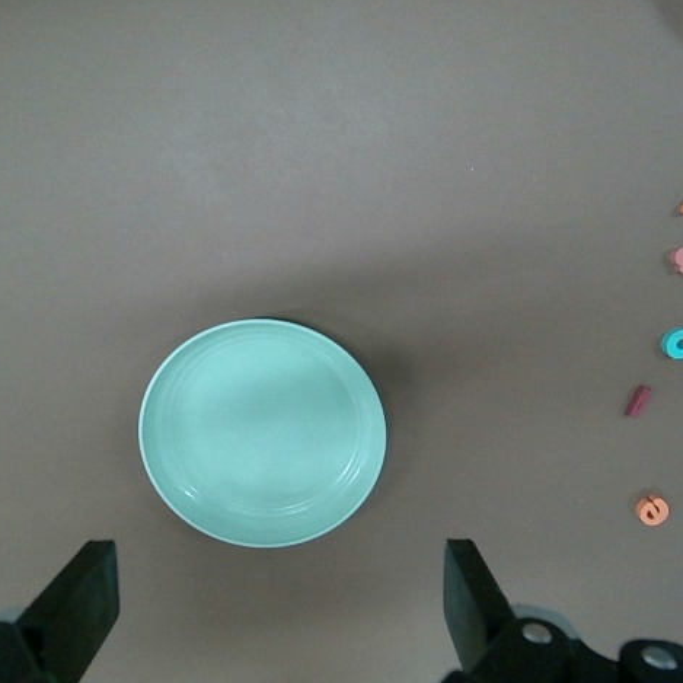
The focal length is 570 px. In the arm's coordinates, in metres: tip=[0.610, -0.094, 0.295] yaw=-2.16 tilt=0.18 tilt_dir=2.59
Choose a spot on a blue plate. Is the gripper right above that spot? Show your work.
Blue plate: pixel (262, 434)
Going straight down, the gripper lands at: (301, 325)
Gap right in the picture ≈ -0.035 m
Gap up in the picture ≈ -0.098 m
Picture right, in the arm's axes = (cos(yaw), sin(yaw)) = (cos(-2.16), sin(-2.16)) = (-0.556, -0.831)
Picture up, in the arm's axes = (-sin(yaw), cos(yaw)) = (0.831, -0.556)
Move = gap right × picture right + gap up × picture up = -0.035 × (-0.556, -0.831) + (-0.098) × (0.831, -0.556) = (-0.062, 0.084) m
New position = tip + move = (0.610, -0.094) + (-0.062, 0.084) = (0.548, -0.010) m
Distance to move = √((-0.062)² + 0.084²) = 0.104 m
Lined up (within 0.02 m)? 0.104 ≥ 0.02, so no
